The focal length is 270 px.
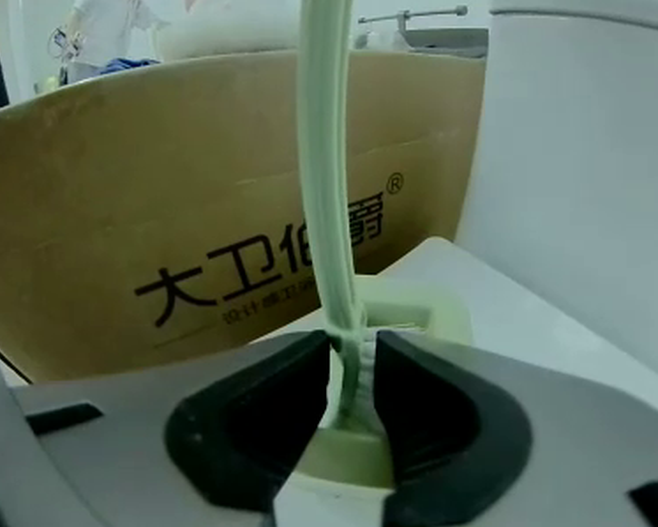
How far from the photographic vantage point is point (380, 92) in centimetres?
29.6

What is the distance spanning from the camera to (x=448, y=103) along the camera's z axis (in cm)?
36.1

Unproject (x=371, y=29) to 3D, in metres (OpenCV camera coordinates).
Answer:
(0.065, -0.373, 0.321)

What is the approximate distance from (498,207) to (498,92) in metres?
0.136

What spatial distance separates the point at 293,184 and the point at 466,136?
14.26 inches

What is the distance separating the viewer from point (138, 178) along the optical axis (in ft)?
0.748

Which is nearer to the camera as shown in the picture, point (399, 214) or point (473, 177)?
point (473, 177)

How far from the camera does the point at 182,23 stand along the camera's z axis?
19.1 cm

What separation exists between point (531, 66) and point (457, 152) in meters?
0.289

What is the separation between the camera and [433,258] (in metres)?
0.334

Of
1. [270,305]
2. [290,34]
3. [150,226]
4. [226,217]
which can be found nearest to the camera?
[290,34]

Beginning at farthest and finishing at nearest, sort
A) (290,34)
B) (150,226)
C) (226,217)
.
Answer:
(226,217) > (150,226) > (290,34)

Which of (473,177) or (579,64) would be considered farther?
(473,177)

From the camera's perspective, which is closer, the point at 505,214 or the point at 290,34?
the point at 290,34

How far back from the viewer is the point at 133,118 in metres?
0.192

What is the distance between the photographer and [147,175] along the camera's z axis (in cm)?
23.1

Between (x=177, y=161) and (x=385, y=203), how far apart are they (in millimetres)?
320

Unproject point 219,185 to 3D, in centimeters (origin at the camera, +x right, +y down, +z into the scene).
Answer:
(-12.3, -8.3, 27.9)

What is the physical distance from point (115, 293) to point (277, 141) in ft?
0.866

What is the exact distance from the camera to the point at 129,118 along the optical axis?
190mm

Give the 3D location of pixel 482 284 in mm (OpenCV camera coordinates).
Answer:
(180, 31, 291)

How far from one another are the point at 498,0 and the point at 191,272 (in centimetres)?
46.6

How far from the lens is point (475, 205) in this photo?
31.6 cm
